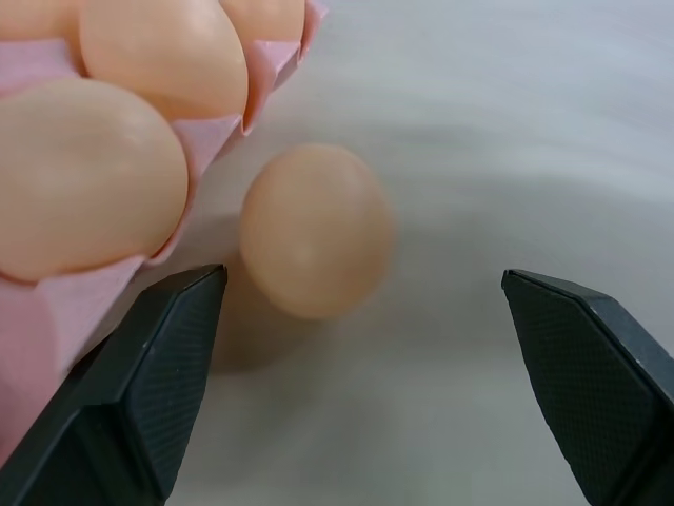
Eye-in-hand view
camera to the point at column 152, row 365 distance pls
Looks like 62 mm.
Who's farther from the camera here, the smooth pale-orange loose egg located at column 314, row 229 or the point at column 25, row 137?
That would be the smooth pale-orange loose egg located at column 314, row 229.
whats closer to the camera the point at column 59, row 325 or the point at column 527, row 306
The point at column 59, row 325.
Looking from the camera, how much further away is the point at column 211, row 79 than the point at column 614, row 397?
Estimated 27 mm.
At what distance from the camera does the point at column 48, row 287 appear?
Approximately 71 mm.
Roughly how far is the smooth pale-orange loose egg located at column 314, row 229 from the point at column 59, row 325 in the actual scene?
51 mm
